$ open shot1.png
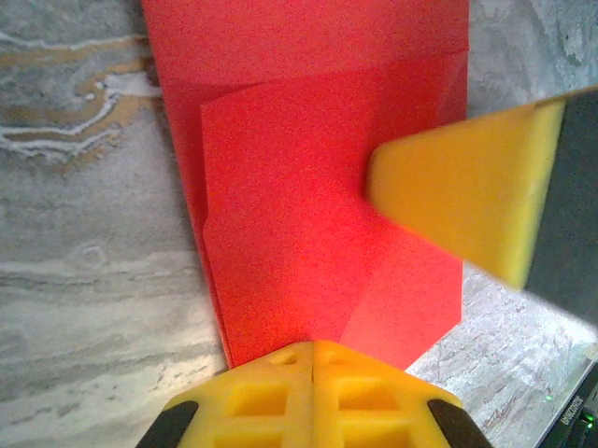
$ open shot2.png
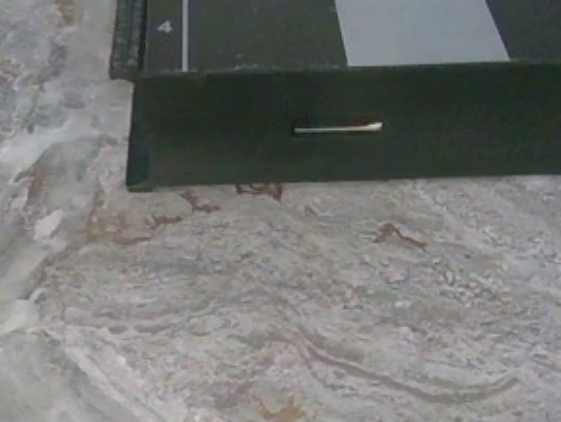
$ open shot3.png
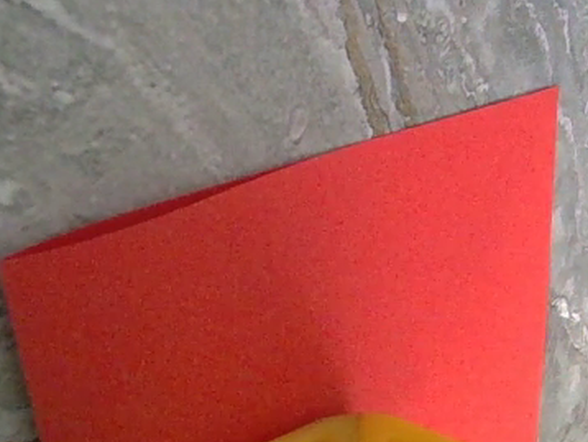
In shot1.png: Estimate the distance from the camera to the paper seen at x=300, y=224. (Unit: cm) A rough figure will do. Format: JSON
{"answer_cm": 8}
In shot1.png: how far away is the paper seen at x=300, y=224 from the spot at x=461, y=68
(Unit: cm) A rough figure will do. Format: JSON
{"answer_cm": 7}
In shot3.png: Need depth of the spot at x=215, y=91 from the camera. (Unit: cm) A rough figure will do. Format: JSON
{"answer_cm": 7}
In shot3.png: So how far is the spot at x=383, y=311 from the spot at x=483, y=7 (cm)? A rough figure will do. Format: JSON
{"answer_cm": 5}
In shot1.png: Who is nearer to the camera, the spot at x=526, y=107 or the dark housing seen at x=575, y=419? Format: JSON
{"answer": "spot at x=526, y=107"}
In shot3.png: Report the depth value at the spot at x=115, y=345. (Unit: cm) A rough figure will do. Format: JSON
{"answer_cm": 7}
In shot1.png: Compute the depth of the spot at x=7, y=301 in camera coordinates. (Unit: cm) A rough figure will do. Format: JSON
{"answer_cm": 5}
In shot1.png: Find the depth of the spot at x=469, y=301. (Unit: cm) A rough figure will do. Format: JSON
{"answer_cm": 15}
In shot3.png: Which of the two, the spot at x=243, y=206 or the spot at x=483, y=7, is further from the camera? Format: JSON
{"answer": "spot at x=483, y=7"}
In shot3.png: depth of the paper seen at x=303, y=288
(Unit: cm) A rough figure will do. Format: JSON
{"answer_cm": 8}
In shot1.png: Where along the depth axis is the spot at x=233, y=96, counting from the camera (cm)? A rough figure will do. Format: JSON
{"answer_cm": 7}
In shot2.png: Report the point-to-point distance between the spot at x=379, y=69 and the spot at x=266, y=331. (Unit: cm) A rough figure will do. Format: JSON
{"answer_cm": 7}
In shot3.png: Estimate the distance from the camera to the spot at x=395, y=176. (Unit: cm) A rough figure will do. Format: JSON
{"answer_cm": 9}
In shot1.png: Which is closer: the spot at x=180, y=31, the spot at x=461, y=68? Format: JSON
{"answer": "spot at x=180, y=31"}
